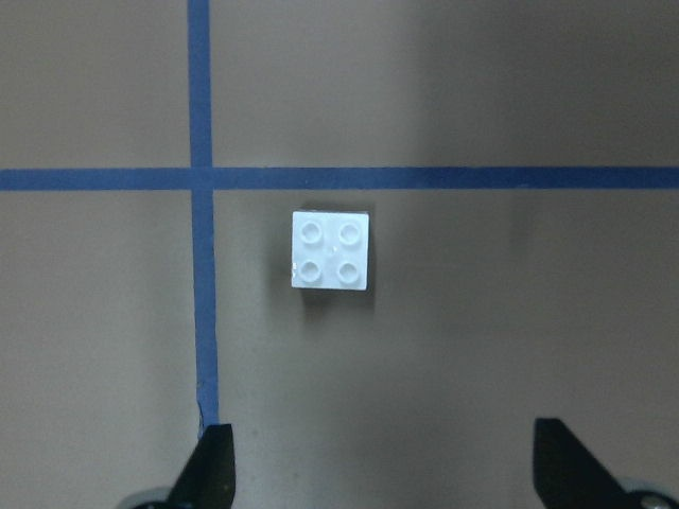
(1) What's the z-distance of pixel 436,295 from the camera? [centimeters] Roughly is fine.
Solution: about 22 centimeters
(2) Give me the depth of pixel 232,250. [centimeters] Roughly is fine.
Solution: about 22 centimeters
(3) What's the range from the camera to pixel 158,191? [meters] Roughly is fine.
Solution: about 0.22 meters
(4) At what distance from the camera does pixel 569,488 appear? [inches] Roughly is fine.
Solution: about 5 inches
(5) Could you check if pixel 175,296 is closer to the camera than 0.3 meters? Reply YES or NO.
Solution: YES
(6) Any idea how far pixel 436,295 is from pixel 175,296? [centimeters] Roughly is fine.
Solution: about 12 centimeters
